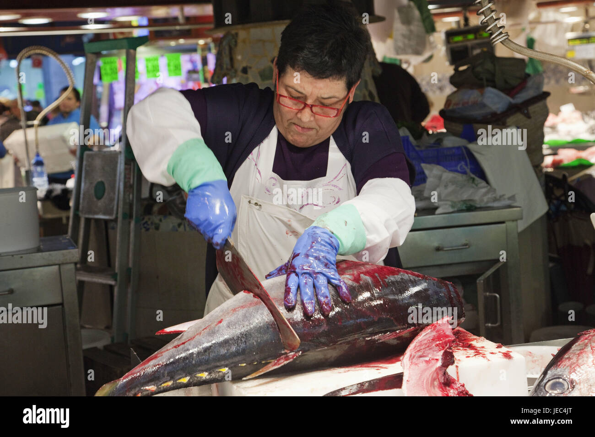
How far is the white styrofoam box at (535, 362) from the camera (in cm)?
177.5
